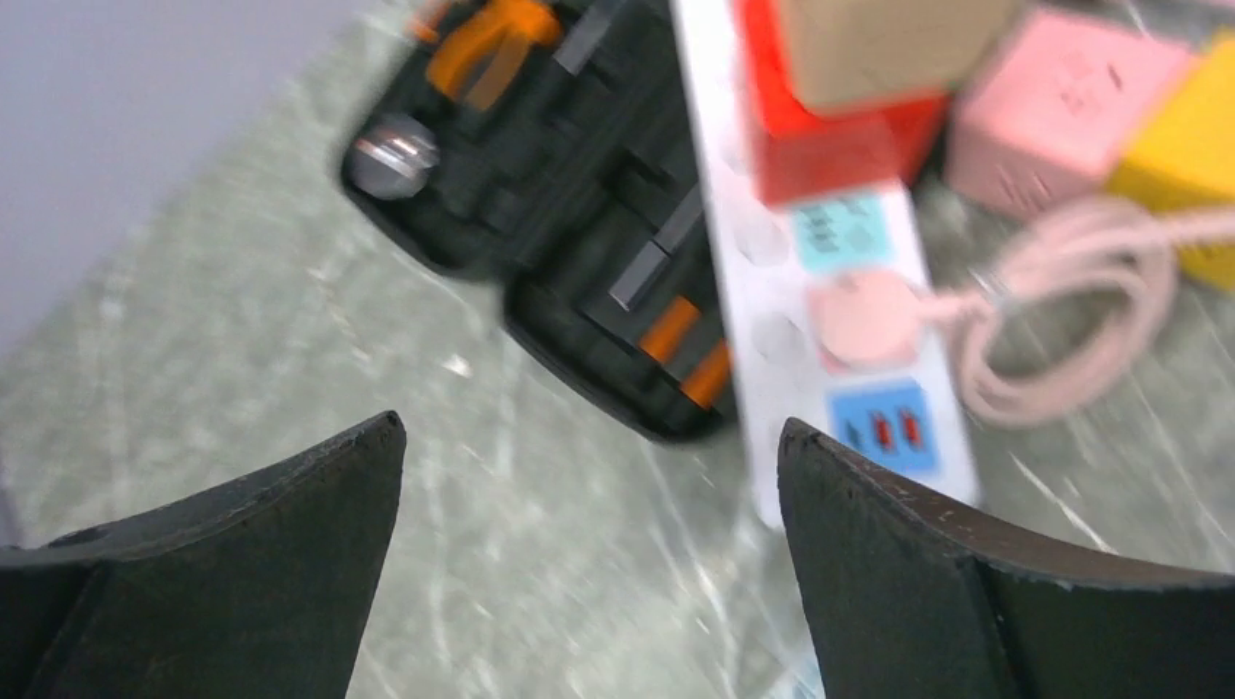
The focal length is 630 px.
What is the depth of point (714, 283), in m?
0.306
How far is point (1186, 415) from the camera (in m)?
0.259
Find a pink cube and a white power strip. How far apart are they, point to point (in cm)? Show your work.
Pink cube: pixel (1078, 80), depth ≈ 24.0 cm
White power strip: pixel (889, 411), depth ≈ 23.4 cm
Gap across the image ≈ 14.8 cm
Depth gap = 24.0 − 23.4 = 0.6 cm
Straight-line distance = √(gap across the image² + depth gap²) = √(14.8² + 0.6²) = 14.8 cm
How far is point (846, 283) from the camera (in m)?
0.232
